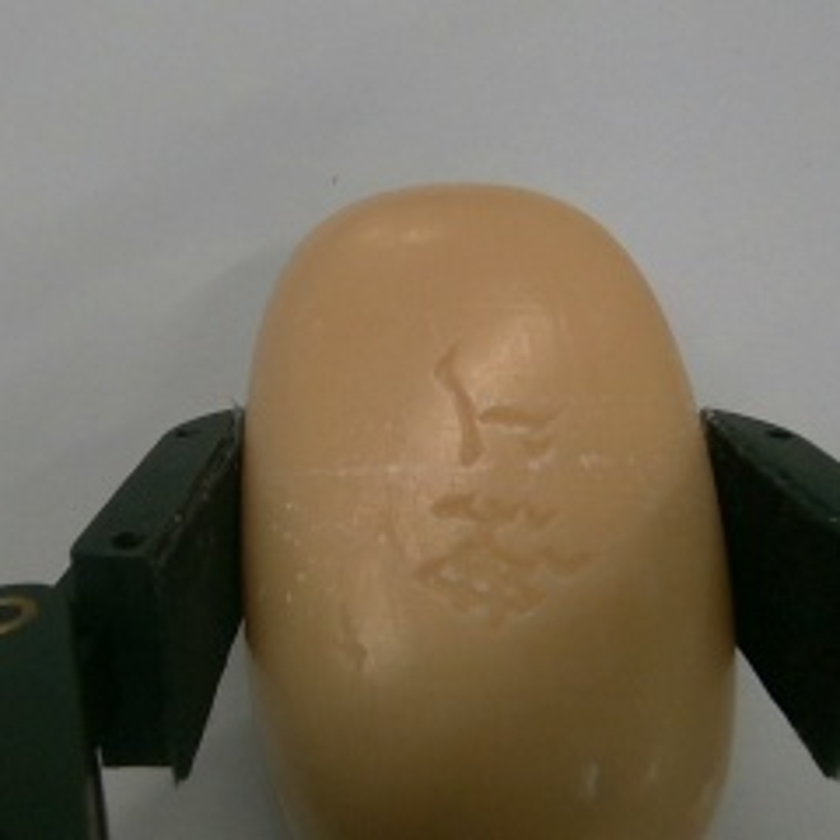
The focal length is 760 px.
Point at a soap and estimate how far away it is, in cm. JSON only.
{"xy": [488, 603], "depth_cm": 7.7}
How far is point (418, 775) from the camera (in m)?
0.073
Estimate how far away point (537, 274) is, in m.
0.092
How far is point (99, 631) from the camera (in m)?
0.068
